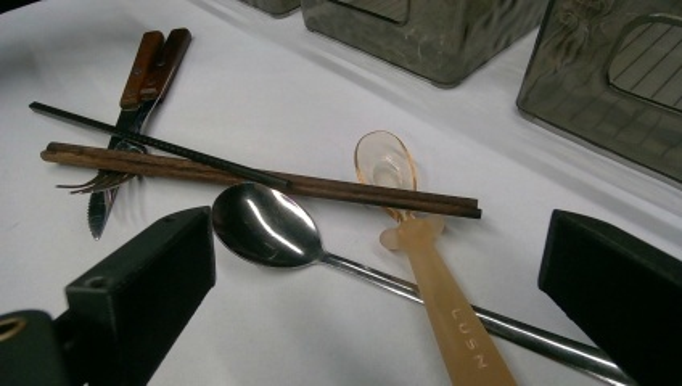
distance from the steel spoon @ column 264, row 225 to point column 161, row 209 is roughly 7 centimeters
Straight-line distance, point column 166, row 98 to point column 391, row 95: 16 centimeters.
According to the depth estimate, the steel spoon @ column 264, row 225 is 15 centimeters from the camera.
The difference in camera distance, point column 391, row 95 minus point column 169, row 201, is 3 centimeters.
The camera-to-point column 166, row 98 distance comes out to 25 centimeters.
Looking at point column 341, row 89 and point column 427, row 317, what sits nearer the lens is point column 427, row 317.
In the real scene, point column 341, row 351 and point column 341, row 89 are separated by 16 centimeters, point to point.
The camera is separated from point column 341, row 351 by 13 centimeters.
